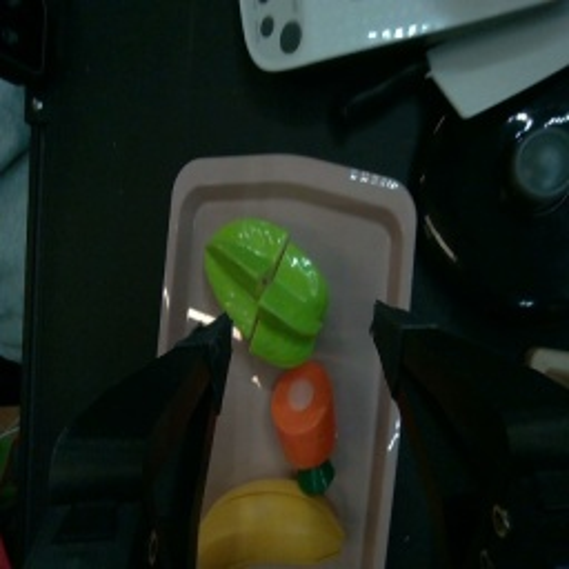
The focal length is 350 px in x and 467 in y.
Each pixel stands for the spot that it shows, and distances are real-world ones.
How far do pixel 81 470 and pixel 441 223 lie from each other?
18.4 cm

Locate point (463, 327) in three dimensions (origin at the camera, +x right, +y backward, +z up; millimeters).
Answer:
(99, -195, -19)

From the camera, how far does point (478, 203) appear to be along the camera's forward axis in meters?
0.186

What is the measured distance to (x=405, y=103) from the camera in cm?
20.6

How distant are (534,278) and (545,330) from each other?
2.5 centimetres

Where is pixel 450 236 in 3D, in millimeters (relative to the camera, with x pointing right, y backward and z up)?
(88, -188, 19)

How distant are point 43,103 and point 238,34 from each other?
149 mm

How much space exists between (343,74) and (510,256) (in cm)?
12.3

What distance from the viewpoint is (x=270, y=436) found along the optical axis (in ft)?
0.715

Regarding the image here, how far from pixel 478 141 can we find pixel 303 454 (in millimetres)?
160

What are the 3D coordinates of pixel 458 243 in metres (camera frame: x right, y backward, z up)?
(0.093, -0.187, 0.016)

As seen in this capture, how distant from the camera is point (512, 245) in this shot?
182mm

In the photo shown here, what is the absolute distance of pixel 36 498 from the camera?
24.8 centimetres

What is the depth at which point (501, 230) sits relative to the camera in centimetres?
18.3

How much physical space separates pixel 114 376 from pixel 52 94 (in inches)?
6.27

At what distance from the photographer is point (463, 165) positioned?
0.189m

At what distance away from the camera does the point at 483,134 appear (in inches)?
7.35

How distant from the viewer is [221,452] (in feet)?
0.730
